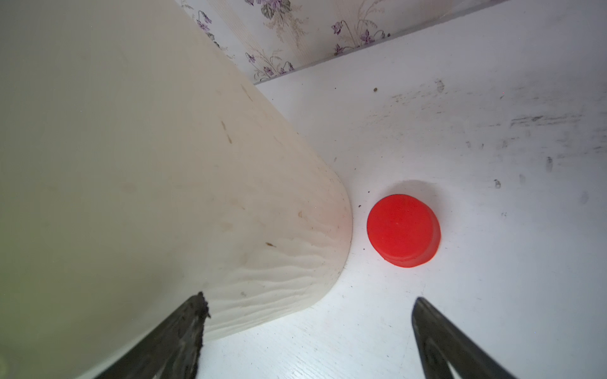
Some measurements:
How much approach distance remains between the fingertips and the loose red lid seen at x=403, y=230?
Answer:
About 0.110 meters, forward only.
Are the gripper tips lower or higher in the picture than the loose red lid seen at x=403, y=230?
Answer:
In the picture, the gripper tips appear lower than the loose red lid seen at x=403, y=230.
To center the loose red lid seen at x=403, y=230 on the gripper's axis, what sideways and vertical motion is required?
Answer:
It's 0.095 meters to the right and 0.041 meters down.
